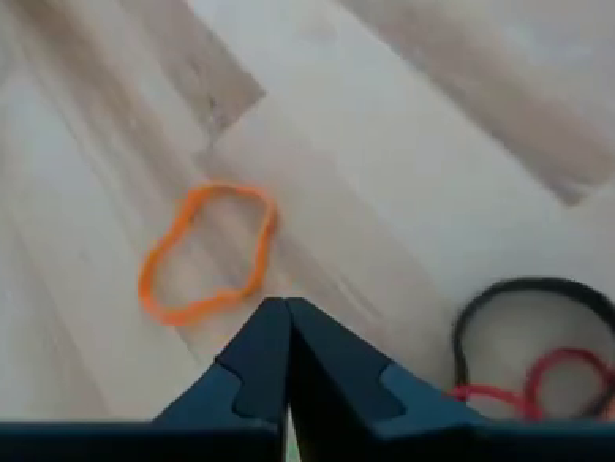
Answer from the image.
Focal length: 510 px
Query: Order the surface at column 527, row 238 and the surface at column 279, row 318 by distance to the camera: which is closest? Tell me briefly.
Result: The surface at column 279, row 318.
Query: What's the depth to the surface at column 394, row 10? Tell me briefly.
Result: Close to 20.2 cm.
Query: Depth estimate for the surface at column 377, row 124, please. Tell me briefly.
Result: Roughly 19.4 cm.
Query: The surface at column 57, row 413 vs the surface at column 119, row 27: is the first one farther from the camera?
Result: No.
Query: Estimate how far from the lens the surface at column 369, row 106 is. Tell me briefly.
Result: Its depth is about 19.6 cm.
Query: Compute the norm of the vector from the surface at column 57, row 413 to the surface at column 527, row 238. Tell me briefly.
Result: It's about 19.4 cm.
